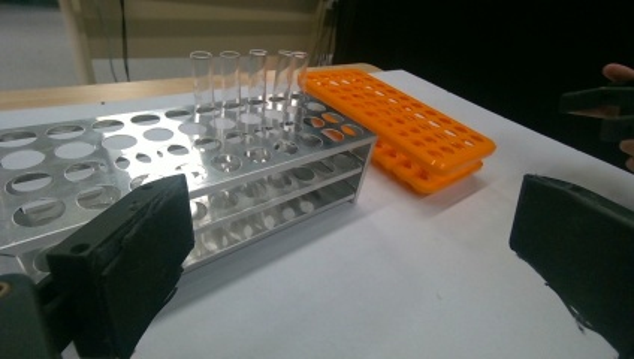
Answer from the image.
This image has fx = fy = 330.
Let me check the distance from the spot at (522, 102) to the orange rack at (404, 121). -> 0.894 meters
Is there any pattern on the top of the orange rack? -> Yes, its top has a regular grid of holes.
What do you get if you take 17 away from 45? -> Taking 17 away from 45 leaves 28.
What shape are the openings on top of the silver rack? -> The openings on top of the silver rack are round.
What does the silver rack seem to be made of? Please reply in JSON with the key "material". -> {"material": "metal"}
